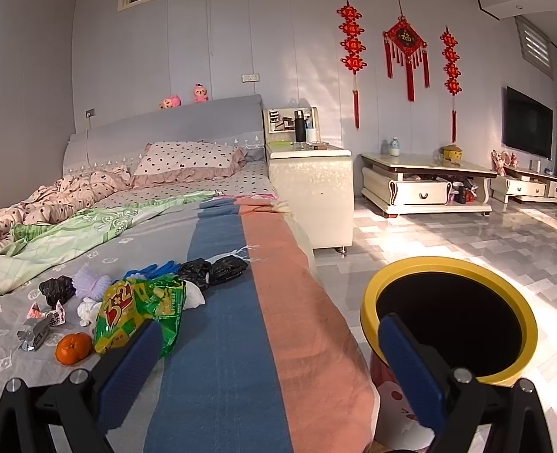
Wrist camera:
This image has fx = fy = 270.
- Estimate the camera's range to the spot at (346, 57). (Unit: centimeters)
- Approximately 216.7 cm.
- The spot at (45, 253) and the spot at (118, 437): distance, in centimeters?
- It's about 77.0 cm.
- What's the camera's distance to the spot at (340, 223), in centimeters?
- Somewhere near 149.8 cm.
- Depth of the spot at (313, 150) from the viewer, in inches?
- Roughly 55.9 in from the viewpoint.
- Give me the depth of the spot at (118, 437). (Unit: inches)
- That's 6.4 in.
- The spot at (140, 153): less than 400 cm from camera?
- yes
